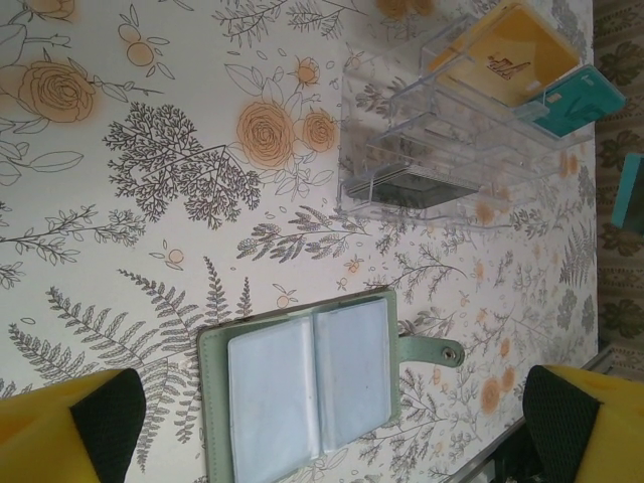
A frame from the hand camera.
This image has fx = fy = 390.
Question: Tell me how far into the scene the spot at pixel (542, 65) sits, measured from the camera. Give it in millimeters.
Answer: Its depth is about 243 millimeters.

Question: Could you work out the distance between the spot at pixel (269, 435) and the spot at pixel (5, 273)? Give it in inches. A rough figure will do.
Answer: I get 6 inches.

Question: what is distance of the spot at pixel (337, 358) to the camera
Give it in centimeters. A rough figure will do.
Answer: Looks like 27 centimeters.

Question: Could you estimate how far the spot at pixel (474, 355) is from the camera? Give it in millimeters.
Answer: The camera is 395 millimeters from the spot at pixel (474, 355).

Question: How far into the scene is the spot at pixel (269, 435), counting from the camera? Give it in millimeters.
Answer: Approximately 233 millimeters.

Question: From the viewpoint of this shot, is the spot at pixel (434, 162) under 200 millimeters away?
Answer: No

